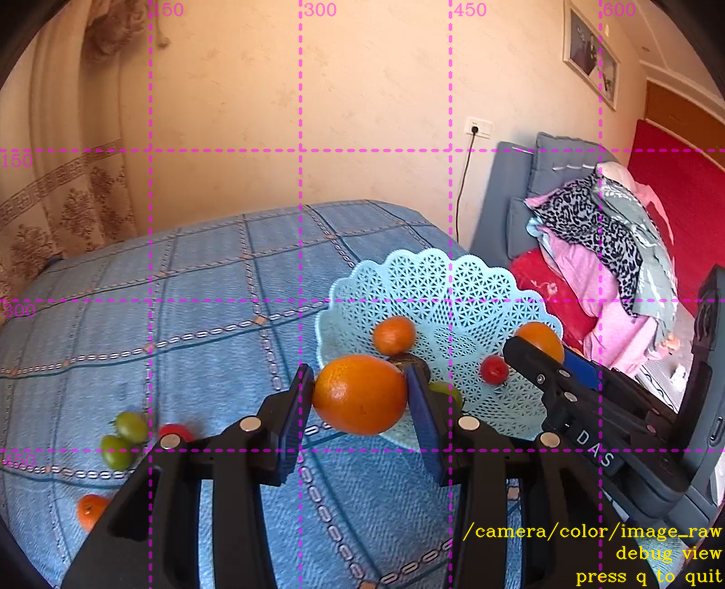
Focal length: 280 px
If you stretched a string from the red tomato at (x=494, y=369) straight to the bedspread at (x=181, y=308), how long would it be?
Approximately 32.7 centimeters
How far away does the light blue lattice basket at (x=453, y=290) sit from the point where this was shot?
Approximately 29.1 centimeters
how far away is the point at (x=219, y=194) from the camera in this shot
Approximately 92.1 centimeters
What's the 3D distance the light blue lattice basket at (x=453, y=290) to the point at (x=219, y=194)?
Approximately 97.9 centimeters
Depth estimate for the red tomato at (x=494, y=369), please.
Approximately 21.6 centimeters
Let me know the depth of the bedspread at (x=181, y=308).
Approximately 27.0 centimeters
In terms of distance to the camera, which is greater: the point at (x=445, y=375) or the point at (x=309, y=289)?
The point at (x=309, y=289)
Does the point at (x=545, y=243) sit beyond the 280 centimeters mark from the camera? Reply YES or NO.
NO
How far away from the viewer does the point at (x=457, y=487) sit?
Approximately 16.2 centimeters
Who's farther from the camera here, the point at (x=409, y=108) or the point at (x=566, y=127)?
The point at (x=566, y=127)
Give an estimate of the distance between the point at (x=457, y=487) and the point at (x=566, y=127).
Approximately 221.1 centimeters
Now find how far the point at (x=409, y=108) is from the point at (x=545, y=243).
Approximately 91.3 centimeters
